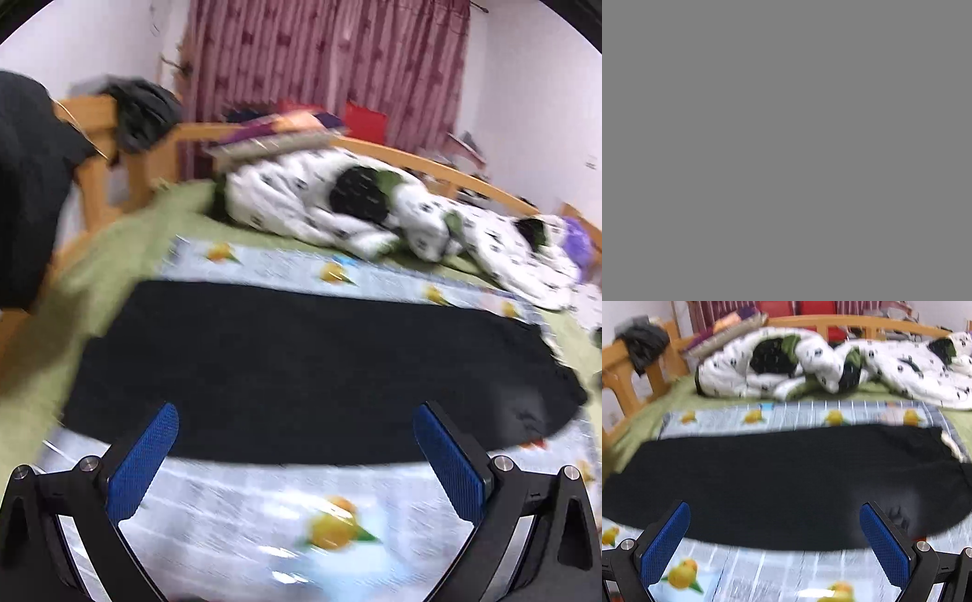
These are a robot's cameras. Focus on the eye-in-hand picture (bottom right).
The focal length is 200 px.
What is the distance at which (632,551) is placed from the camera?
0.055 metres

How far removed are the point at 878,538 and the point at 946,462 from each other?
0.400 m

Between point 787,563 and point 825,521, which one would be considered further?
point 825,521

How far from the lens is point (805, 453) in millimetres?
461

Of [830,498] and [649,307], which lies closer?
[830,498]

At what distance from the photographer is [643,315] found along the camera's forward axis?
1175mm

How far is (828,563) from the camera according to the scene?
274 millimetres

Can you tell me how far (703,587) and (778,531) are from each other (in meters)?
0.160

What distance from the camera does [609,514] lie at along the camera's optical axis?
337 mm

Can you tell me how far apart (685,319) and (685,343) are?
4.629 feet

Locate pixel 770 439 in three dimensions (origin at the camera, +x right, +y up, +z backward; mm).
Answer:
(-42, 30, -515)

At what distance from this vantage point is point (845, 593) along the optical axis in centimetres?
23.0

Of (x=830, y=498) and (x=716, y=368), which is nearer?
(x=830, y=498)

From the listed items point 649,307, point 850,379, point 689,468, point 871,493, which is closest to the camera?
point 871,493

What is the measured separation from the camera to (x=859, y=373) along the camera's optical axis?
66.7 centimetres

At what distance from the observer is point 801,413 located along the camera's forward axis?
0.603 m

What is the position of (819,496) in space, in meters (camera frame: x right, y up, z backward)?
(0.060, -0.082, -0.355)

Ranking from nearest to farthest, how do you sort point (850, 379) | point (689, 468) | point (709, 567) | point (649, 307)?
1. point (709, 567)
2. point (689, 468)
3. point (850, 379)
4. point (649, 307)

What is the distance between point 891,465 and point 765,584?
0.343 m

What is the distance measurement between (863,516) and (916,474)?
31.7cm

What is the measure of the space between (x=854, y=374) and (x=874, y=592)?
25.29 inches

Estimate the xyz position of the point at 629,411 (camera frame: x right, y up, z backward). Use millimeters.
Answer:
(-708, 176, -690)

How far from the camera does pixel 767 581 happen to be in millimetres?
258
